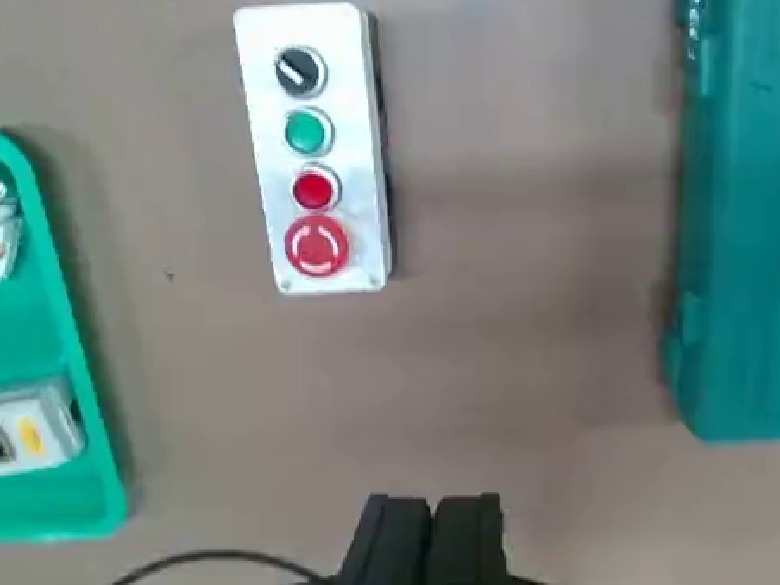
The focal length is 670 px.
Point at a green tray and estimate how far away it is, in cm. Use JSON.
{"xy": [19, 316], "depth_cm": 51.0}
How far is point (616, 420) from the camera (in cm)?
54.0
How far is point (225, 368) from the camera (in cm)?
52.7
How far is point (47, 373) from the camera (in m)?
0.527
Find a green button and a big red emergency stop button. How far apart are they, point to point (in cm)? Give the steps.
Green button: at (308, 132), depth ≈ 38.4 cm
Big red emergency stop button: at (316, 242), depth ≈ 39.8 cm
Gap in the image plane ≈ 6.2 cm
Depth gap = 39.8 - 38.4 = 1.4 cm
Straight-line distance = √(gap in the image plane² + depth gap²) = √(6.2² + 1.4²) = 6.4 cm
